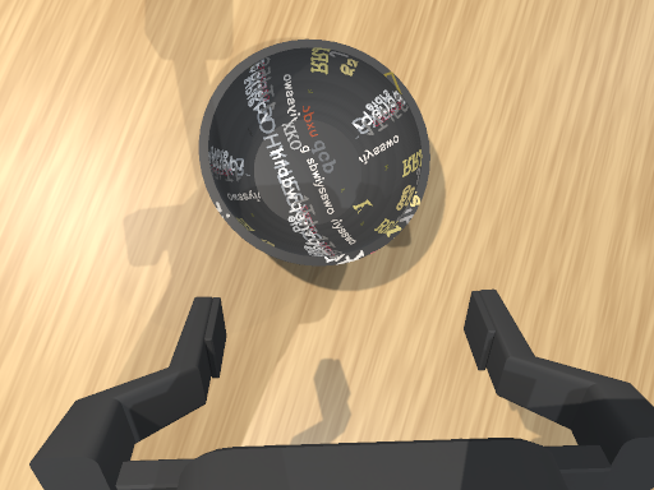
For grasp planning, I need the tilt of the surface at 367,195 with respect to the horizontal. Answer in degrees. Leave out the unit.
48
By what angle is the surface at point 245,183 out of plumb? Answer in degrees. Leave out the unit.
42
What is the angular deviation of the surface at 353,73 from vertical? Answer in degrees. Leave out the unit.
17
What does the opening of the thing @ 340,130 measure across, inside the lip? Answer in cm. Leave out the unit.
10
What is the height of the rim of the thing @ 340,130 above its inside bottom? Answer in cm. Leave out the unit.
4
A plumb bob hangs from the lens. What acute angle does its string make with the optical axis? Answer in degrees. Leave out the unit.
11
